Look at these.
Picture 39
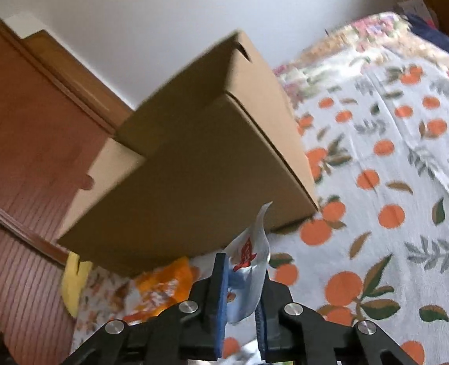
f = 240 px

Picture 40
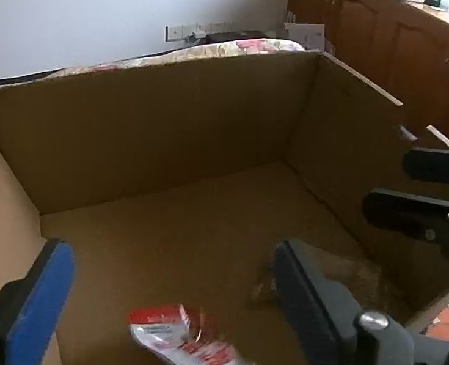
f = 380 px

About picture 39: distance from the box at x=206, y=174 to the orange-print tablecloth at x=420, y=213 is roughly 0.154 m
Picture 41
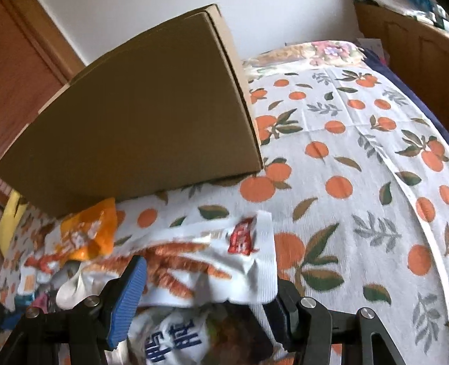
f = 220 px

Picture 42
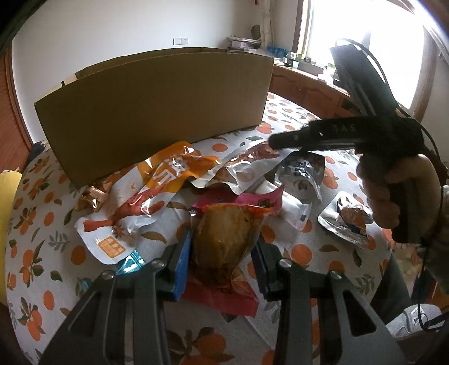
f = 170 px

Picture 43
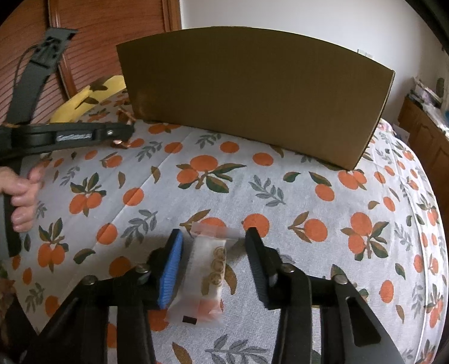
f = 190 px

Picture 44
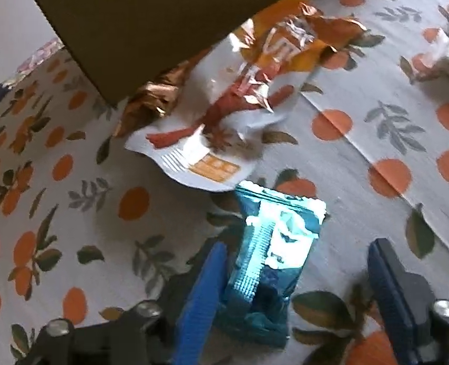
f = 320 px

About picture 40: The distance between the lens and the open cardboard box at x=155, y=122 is 0.294 m.
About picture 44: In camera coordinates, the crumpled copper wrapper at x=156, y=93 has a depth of 0.179 m.
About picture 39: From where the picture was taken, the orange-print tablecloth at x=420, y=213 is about 0.126 m away.
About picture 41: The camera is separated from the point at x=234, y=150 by 0.153 m.
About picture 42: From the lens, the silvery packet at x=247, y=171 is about 0.174 m away.
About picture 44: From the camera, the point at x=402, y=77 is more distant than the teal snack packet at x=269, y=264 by 0.043 m.
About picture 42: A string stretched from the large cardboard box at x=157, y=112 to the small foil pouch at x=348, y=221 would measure 0.239 m.
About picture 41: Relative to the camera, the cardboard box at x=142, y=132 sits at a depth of 0.137 m.
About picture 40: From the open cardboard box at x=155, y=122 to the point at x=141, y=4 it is 1.695 m.
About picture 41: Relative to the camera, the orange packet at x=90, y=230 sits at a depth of 0.168 m.
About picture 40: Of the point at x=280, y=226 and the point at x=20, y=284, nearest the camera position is the point at x=20, y=284.
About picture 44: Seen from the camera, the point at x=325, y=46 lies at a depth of 0.175 m.
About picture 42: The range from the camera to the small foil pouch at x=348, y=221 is 0.147 m.
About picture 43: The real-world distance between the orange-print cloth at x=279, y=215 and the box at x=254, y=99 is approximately 0.110 m.
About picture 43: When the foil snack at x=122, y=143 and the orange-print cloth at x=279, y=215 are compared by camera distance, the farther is the foil snack.
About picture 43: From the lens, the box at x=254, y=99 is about 0.164 m away.
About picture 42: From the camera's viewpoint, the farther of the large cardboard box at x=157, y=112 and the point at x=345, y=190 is the point at x=345, y=190.
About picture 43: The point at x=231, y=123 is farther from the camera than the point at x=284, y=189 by 0.039 m.
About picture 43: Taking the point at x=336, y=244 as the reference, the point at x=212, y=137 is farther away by 0.090 m.
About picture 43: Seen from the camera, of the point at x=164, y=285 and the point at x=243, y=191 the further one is the point at x=243, y=191.
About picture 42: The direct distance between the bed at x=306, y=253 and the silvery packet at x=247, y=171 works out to 0.099 m.
